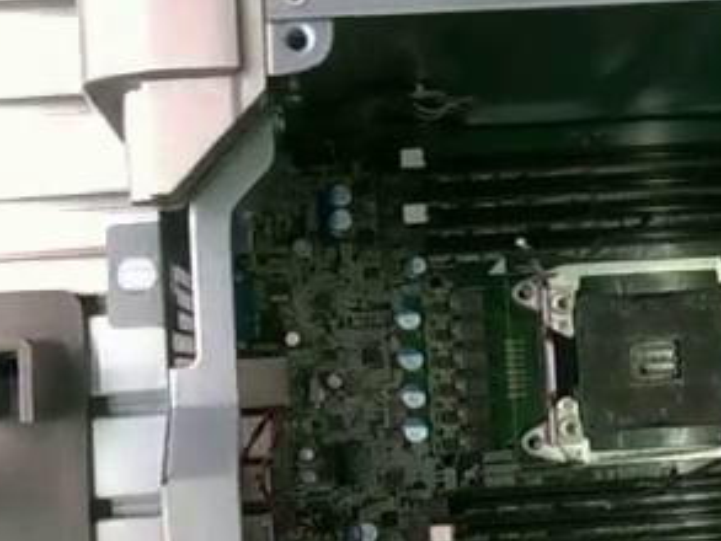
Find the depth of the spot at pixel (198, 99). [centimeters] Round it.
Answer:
Somewhere near 22 cm.
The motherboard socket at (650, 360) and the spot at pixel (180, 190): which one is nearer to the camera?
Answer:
the spot at pixel (180, 190)
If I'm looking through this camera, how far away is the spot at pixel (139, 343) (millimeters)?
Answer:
It's roughly 376 mm from the lens.
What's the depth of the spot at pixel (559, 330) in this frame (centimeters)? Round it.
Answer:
Maybe 37 cm.
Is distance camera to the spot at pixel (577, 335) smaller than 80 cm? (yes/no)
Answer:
Yes.
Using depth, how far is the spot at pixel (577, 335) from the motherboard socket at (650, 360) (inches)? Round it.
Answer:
That's roughly 1 in.
